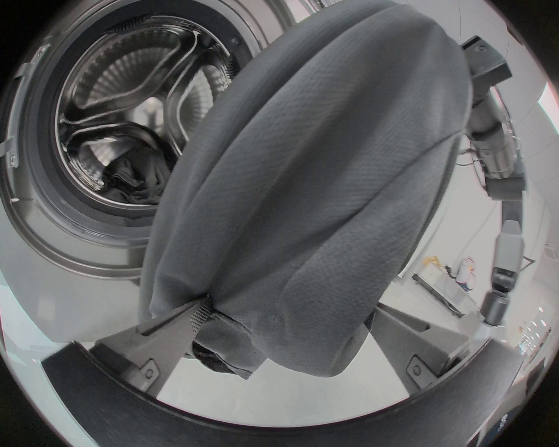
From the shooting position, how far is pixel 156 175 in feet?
0.73

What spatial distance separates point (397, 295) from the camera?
1156 mm

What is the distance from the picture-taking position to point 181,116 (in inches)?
12.20

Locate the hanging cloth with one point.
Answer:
(321,192)

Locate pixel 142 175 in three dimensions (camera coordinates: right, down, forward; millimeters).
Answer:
(-232, -81, 195)

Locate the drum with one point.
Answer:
(116,88)

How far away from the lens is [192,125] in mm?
352

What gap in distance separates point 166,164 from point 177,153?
0.517ft

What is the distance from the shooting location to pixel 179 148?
361mm

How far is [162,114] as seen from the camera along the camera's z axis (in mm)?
270

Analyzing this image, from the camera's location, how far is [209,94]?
33.5 cm

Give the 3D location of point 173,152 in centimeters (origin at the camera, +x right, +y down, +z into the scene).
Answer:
(-30.2, -20.3, 35.5)

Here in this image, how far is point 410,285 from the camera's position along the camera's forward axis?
1.43 metres
